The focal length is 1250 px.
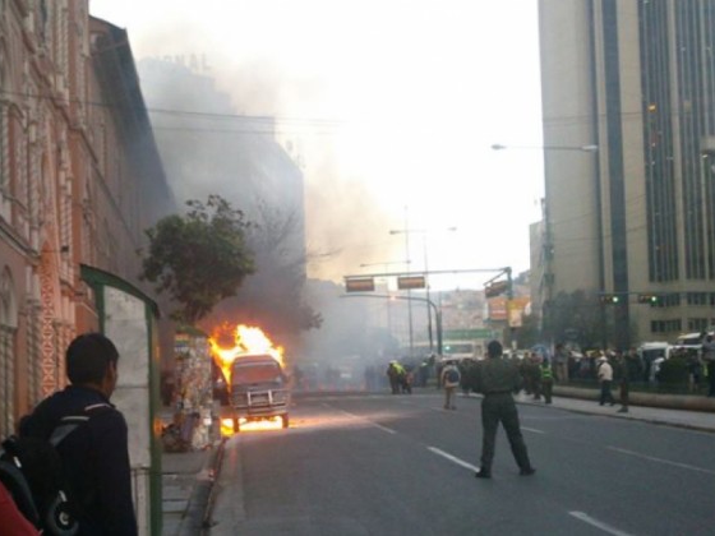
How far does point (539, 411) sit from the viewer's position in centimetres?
3632

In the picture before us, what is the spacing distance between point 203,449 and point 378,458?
18.4 ft

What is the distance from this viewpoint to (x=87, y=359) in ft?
16.7

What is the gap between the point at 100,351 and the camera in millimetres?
5135

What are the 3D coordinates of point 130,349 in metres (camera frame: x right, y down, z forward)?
(-1.68, 0.60, 9.26)

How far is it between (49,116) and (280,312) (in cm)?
3176

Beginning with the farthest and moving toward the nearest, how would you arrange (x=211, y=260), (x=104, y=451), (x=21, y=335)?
(x=211, y=260) > (x=21, y=335) > (x=104, y=451)

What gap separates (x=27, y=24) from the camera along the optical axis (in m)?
26.7

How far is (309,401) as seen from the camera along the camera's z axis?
51.4 meters

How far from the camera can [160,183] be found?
2531 inches

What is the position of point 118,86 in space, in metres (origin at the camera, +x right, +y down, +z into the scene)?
(-9.10, -6.91, 47.45)

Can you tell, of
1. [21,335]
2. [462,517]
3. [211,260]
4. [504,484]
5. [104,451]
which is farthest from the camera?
[211,260]

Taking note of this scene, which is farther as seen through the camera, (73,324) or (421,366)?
(421,366)

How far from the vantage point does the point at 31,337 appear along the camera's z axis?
26.8 m

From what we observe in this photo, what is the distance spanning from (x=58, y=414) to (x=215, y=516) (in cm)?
963

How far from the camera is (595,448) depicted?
67.9ft

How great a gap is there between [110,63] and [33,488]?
141 ft

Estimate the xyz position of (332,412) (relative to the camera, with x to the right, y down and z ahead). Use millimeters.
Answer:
(-766, 4456, 38405)

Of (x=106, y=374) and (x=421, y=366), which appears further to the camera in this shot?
(x=421, y=366)

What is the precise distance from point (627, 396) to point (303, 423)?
8898 mm

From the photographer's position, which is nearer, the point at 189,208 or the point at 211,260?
the point at 211,260

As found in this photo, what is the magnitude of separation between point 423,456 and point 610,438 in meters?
4.98

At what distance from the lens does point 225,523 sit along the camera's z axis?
44.0 ft
